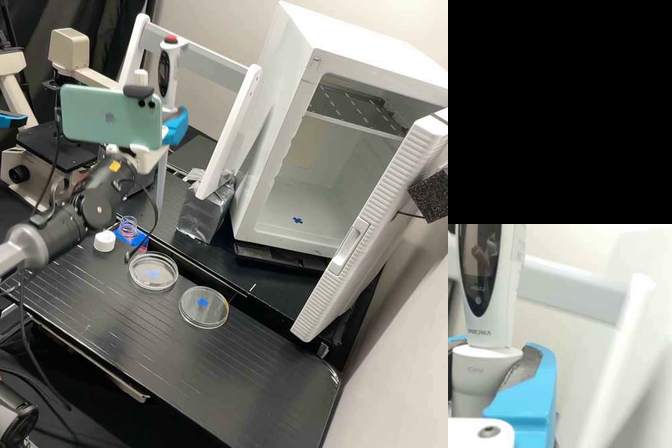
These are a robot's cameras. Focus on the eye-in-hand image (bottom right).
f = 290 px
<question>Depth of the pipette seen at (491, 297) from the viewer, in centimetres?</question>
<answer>10.7</answer>
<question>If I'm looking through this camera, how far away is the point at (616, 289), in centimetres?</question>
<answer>31.8</answer>
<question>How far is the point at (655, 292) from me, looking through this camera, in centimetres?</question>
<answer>37.9</answer>
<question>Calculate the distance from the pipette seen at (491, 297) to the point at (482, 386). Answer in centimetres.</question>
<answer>3.3</answer>
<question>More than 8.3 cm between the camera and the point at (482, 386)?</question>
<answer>Yes.</answer>
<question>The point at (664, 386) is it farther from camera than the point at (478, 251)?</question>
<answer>Yes.</answer>
